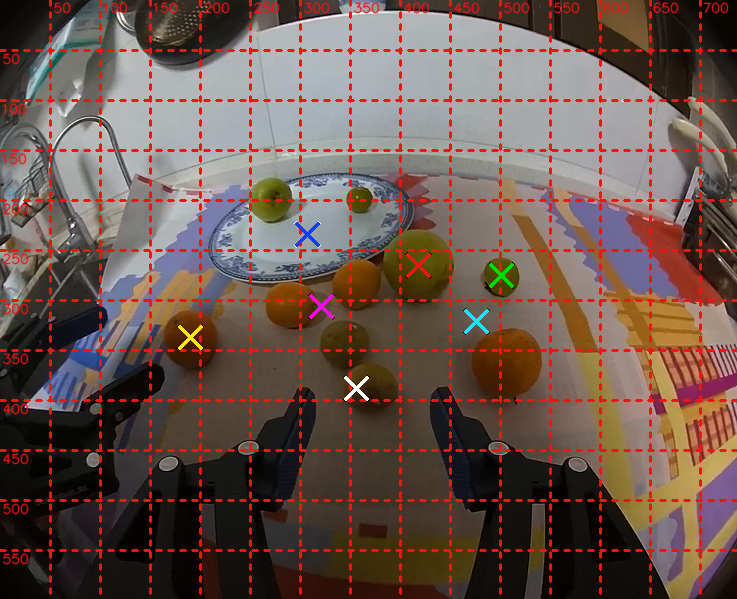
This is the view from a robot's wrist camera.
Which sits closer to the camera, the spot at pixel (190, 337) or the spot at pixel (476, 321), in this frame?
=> The spot at pixel (190, 337)
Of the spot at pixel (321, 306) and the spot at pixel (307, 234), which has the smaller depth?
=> The spot at pixel (321, 306)
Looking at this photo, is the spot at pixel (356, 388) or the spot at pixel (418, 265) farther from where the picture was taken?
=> The spot at pixel (418, 265)
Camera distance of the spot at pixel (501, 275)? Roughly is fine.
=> Approximately 0.19 meters
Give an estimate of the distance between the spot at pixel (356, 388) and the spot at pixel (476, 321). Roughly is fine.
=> Approximately 0.10 meters
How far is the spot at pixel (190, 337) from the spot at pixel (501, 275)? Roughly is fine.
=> Approximately 0.22 meters
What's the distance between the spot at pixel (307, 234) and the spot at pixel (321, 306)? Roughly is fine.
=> Approximately 0.10 meters
